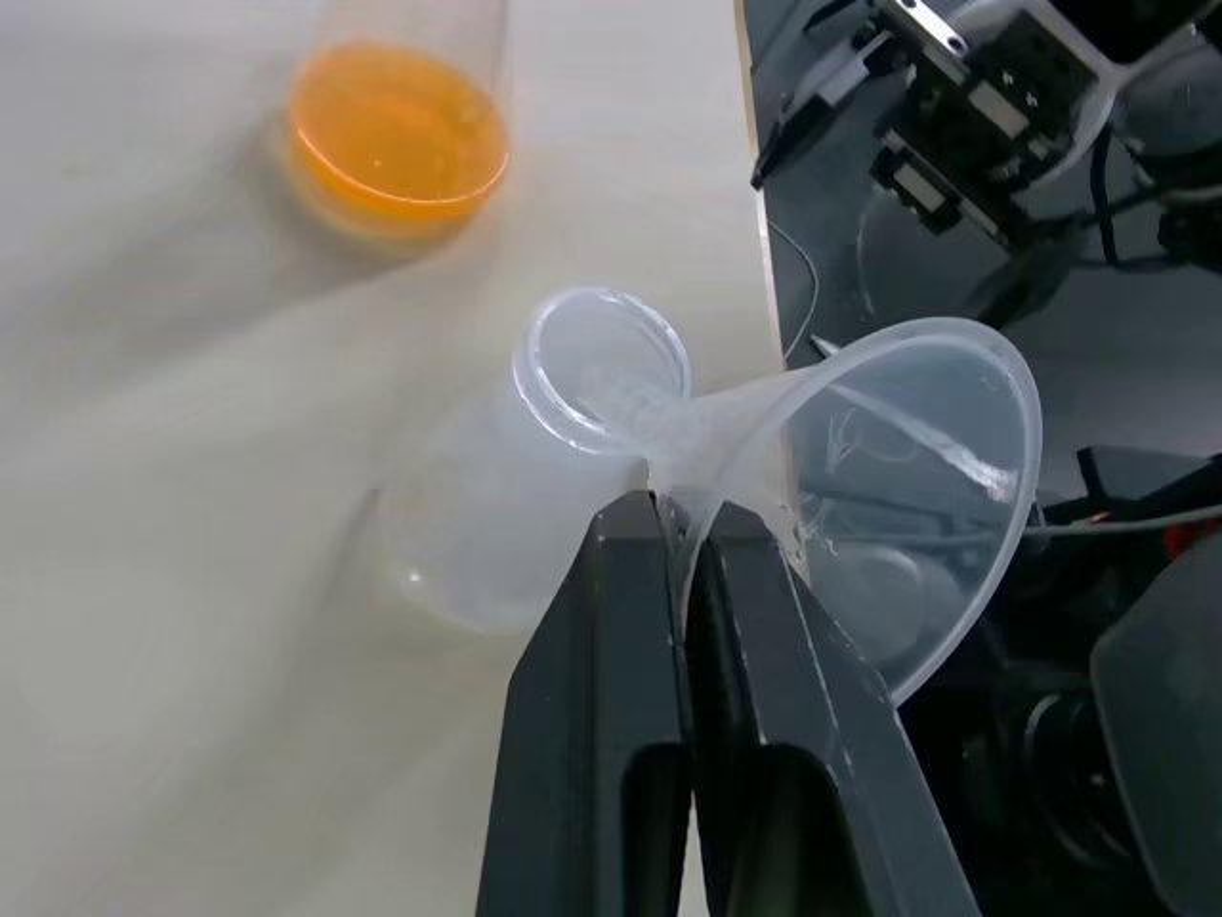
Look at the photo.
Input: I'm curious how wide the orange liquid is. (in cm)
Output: 9.7
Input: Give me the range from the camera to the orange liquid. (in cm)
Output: 34.4
